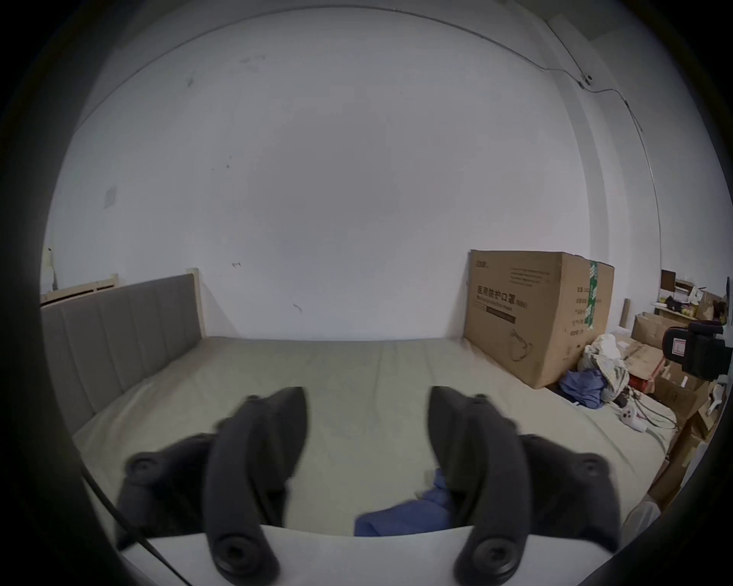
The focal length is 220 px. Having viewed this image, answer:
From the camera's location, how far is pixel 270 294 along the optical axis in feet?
3.432

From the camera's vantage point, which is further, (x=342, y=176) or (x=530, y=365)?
(x=342, y=176)

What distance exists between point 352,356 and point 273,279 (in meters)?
0.552

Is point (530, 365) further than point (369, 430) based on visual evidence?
Yes

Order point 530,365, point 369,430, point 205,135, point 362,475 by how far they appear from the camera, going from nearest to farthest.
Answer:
point 362,475
point 369,430
point 530,365
point 205,135

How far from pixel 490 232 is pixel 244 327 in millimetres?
1504

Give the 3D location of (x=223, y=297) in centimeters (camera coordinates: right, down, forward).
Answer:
(-78.0, 2.2, 101.7)

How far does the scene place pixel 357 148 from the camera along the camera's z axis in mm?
959

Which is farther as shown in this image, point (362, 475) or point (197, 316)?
point (197, 316)

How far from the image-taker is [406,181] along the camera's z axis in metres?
1.016

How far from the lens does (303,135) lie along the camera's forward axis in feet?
2.996

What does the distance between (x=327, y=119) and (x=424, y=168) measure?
1.945 feet

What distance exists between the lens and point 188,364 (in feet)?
2.249

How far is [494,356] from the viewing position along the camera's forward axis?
876 millimetres

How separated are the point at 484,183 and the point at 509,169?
271mm

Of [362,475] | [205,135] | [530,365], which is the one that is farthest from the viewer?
[205,135]

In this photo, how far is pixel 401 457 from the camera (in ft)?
1.279

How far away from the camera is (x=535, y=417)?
447 millimetres

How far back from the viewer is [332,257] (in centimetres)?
104.9

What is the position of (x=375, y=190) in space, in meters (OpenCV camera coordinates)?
(0.044, -0.518, 1.011)

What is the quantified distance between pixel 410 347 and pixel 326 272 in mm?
552

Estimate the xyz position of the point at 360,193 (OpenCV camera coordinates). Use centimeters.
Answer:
(-3.4, -50.2, 100.6)

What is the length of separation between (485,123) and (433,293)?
1196mm
